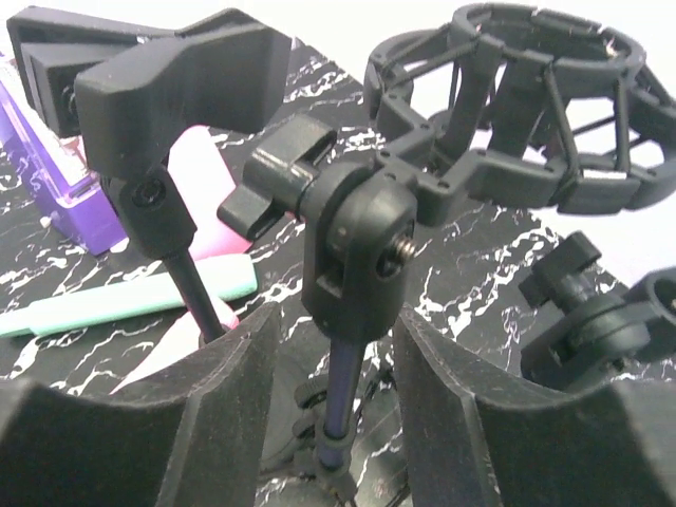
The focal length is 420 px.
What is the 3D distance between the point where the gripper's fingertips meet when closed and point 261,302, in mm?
275

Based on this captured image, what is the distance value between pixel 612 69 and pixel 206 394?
0.381 feet

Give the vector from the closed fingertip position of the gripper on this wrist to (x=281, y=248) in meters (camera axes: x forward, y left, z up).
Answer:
(0.303, 0.061, 0.030)

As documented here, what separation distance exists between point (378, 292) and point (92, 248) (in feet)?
1.44

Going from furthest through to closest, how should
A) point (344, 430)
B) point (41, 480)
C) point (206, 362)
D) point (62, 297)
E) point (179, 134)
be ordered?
point (62, 297) > point (344, 430) > point (179, 134) > point (206, 362) > point (41, 480)

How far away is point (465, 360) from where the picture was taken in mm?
91

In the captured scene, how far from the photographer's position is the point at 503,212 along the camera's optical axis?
496 millimetres

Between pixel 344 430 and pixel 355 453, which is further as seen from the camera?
pixel 355 453

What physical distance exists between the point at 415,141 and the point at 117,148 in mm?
70

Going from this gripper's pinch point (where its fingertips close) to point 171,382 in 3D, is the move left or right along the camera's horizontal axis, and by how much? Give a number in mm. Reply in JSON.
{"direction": "left", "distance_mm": 30}

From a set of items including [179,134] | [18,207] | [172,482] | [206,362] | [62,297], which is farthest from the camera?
[18,207]

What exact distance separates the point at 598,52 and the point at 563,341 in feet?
0.27

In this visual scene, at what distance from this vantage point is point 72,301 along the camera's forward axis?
1.225 feet

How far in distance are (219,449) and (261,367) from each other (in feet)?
0.13

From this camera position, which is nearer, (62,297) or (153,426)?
(153,426)

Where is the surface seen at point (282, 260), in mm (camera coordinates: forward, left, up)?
(443, 60, -3)

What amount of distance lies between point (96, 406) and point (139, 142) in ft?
0.25

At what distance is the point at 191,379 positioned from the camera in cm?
7.9

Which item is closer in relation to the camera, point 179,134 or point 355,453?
point 179,134

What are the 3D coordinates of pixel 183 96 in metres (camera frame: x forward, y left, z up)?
(0.117, 0.044, 0.046)

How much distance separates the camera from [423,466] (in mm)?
95

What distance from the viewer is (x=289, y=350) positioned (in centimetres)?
38.4

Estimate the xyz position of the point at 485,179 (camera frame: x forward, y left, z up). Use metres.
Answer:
(0.095, -0.034, 0.018)

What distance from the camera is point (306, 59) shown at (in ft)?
2.24

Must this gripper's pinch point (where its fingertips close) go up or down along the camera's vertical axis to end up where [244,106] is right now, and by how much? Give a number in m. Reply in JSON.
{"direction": "up", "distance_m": 0.070}

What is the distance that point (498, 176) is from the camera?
94 mm

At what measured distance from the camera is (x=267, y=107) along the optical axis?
0.14 meters
